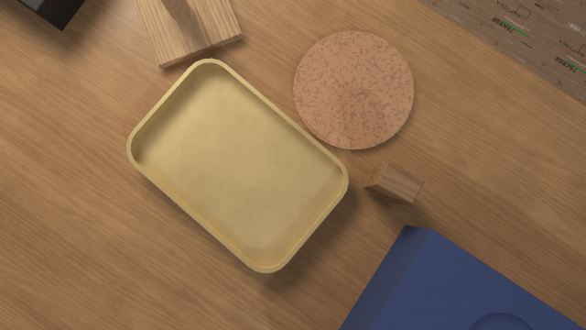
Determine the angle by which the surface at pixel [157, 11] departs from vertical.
90°
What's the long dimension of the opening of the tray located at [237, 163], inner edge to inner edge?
15.9cm
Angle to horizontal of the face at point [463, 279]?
0°
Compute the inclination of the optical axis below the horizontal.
85°
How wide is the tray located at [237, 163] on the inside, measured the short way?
10.6cm
